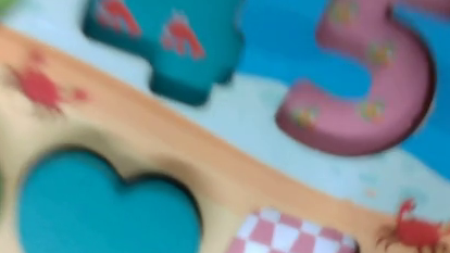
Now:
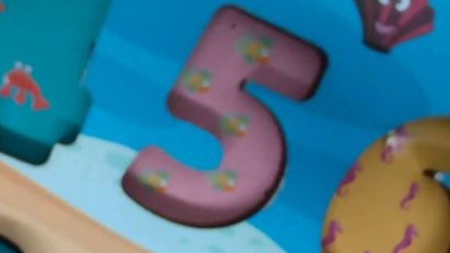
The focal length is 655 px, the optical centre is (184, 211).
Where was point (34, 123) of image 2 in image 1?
[192, 70]
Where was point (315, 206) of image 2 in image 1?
out of view
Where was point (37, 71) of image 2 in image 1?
[193, 20]
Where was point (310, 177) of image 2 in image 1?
out of view
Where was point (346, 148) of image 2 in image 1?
out of view
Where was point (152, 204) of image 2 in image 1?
[304, 139]
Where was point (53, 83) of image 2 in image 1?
[208, 31]
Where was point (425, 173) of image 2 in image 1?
out of view
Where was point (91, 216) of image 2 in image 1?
[249, 153]
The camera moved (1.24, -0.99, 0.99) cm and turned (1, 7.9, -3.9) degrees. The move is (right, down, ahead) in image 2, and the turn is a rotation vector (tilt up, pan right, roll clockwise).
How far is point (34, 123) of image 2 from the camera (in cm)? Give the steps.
In image 1: (192, 70)
Lens distortion: small
Without the rotation = (192, 70) rotated by (-1, -7.9, 3.9) degrees = (111, 79)
Disparity in x = 111 − 34 = 77 px
Pixels from centre = 111 − 184 = -73 px
Depth = (focal length × move right − pixels from centre × move ahead) / disparity = (655 × 1.24 − (-73) × 0.99) / 77 = (812.2 − (-72.27)) / 77 = 884.47 / 77 = 11.5 cm
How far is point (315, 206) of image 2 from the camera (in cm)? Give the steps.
In image 1: out of view, so can't triangulate
Depth by eye ≈ 12.4 cm
